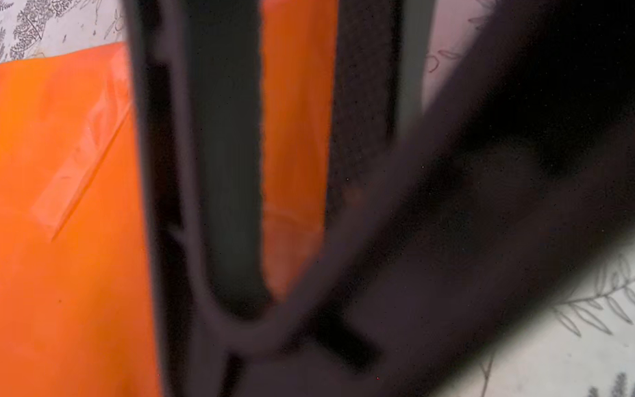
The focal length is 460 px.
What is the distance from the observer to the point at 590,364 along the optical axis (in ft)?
0.428

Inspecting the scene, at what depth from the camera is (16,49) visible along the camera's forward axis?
0.299 meters

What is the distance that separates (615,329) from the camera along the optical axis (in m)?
0.130

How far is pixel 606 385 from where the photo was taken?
0.129m

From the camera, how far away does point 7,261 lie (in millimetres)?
119
